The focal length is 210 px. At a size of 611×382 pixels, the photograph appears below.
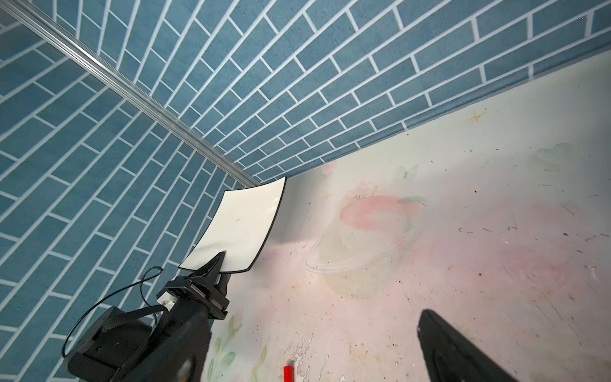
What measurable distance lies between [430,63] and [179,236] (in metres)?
0.73

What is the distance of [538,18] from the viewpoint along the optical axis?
323 mm

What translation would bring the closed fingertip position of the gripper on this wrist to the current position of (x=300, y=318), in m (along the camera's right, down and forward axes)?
(-0.019, 0.167, 0.329)

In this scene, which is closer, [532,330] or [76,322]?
[532,330]

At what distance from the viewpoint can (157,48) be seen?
0.49m

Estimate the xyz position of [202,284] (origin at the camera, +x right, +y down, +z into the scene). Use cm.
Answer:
(-17.5, 12.8, 34.8)

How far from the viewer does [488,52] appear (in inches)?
14.52

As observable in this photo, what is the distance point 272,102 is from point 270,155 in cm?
19.4

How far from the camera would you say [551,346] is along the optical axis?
214mm

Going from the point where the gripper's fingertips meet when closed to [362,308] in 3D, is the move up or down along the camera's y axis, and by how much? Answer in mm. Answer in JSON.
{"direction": "down", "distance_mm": 116}

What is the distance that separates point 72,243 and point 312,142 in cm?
59.8

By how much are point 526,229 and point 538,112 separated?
0.618 ft

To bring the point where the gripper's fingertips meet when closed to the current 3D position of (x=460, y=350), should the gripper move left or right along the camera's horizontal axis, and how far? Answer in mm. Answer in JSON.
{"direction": "right", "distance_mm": 48}

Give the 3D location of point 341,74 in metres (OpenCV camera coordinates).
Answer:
(0.065, -0.248, 0.452)

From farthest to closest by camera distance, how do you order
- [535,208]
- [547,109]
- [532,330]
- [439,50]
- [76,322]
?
[76,322] > [439,50] > [547,109] > [535,208] > [532,330]

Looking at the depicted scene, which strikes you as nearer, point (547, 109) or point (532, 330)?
point (532, 330)

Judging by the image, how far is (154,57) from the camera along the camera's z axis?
1.692ft

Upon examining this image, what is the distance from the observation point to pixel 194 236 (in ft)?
2.16

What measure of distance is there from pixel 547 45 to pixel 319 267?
52.5cm

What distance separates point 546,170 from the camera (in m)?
0.29

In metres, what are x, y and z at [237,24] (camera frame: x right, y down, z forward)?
(-0.142, -0.321, 0.421)

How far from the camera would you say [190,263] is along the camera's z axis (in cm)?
43.1

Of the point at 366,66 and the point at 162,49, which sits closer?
the point at 366,66

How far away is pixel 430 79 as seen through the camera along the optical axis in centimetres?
42.2

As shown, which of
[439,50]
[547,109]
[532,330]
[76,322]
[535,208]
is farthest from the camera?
[76,322]

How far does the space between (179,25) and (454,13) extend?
1.678 ft

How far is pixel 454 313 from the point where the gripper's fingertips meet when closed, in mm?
273
